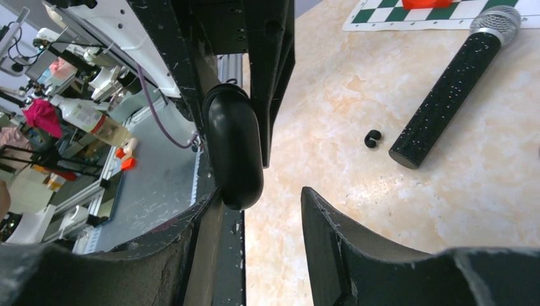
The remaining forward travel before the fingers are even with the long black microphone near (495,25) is 0.25 meters.
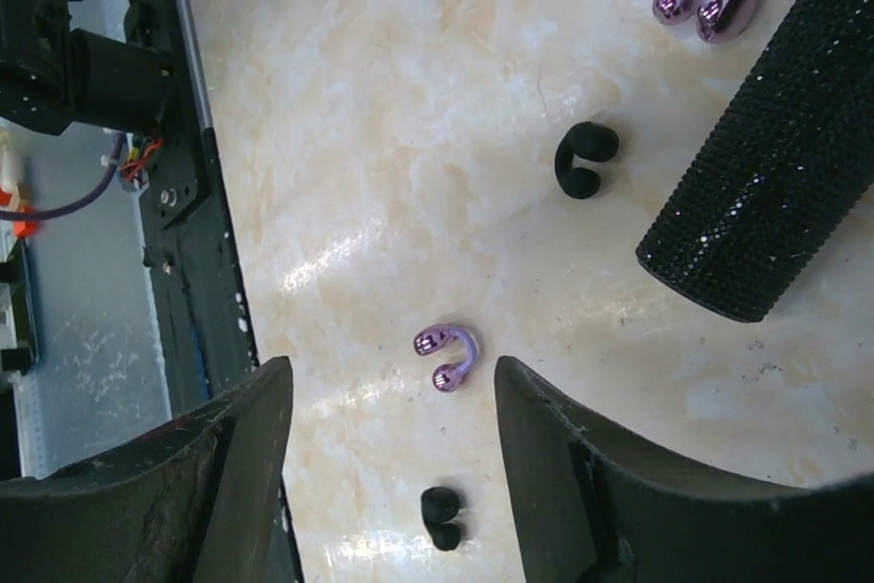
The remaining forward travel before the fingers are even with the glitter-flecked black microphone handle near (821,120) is 0.03 meters.
